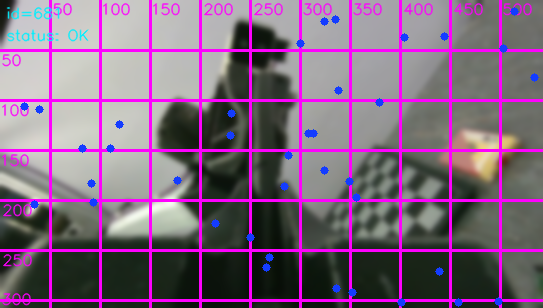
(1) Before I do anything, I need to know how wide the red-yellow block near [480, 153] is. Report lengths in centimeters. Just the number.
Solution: 9
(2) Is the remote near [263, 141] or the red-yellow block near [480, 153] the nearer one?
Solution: remote
